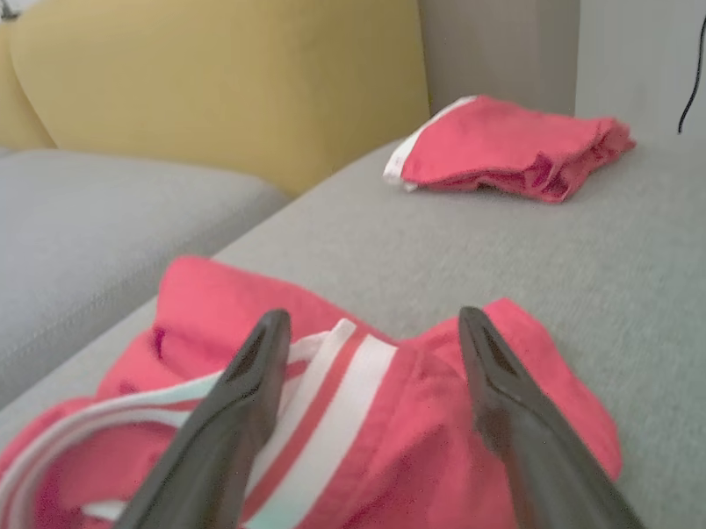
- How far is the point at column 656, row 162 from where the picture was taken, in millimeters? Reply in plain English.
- From where the picture was taken, the point at column 656, row 162 is about 360 millimeters away.
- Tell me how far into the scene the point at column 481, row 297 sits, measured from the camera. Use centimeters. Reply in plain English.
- Measured from the camera, the point at column 481, row 297 is 25 centimeters away.
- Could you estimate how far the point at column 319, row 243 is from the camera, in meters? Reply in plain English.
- The point at column 319, row 243 is at a depth of 0.36 meters.
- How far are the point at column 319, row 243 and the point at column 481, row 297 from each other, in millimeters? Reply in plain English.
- The real-world distance between the point at column 319, row 243 and the point at column 481, row 297 is approximately 152 millimeters.
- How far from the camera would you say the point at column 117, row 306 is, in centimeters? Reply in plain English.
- The camera sees the point at column 117, row 306 at a depth of 47 centimeters.
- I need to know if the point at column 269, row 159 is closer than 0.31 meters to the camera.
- Nope
